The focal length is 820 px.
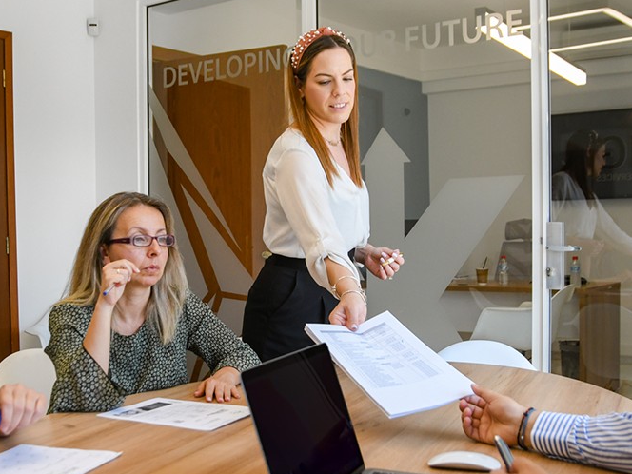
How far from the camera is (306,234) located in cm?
236

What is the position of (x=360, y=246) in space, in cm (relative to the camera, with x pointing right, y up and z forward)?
(14, -3, 267)

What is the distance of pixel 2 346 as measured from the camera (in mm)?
4946

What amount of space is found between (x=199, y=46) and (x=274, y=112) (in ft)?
2.47

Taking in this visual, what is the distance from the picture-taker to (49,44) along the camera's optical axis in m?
5.19

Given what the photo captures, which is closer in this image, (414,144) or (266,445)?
(266,445)

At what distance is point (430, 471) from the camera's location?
4.71ft

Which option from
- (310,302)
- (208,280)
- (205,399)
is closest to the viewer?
(205,399)

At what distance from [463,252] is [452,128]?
602mm

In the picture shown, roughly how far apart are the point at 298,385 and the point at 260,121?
3.56 meters

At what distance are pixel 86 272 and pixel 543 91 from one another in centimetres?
233

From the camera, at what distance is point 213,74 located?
4939mm

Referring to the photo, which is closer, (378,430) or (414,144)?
(378,430)

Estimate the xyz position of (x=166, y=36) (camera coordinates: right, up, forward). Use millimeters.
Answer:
(-948, 1264, 5179)

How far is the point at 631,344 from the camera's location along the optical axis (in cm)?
362

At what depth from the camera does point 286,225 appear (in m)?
2.55

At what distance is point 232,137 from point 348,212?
2422 mm

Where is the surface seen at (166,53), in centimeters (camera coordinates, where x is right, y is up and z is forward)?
(-95, 116, 518)

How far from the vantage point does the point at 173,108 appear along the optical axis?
5.13 m

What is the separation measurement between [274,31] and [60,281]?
212 cm

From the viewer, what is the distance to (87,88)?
5.42 m

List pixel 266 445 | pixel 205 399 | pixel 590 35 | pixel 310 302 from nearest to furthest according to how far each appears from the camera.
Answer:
pixel 266 445 → pixel 205 399 → pixel 310 302 → pixel 590 35

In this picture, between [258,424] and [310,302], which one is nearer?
[258,424]
